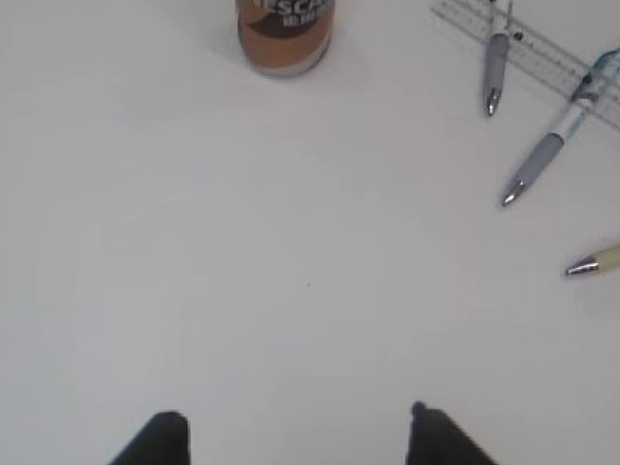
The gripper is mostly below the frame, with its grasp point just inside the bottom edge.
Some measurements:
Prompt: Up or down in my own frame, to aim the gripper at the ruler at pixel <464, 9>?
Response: up

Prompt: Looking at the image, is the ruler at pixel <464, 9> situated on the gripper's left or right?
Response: right

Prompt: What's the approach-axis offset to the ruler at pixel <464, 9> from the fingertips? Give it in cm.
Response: 39.0

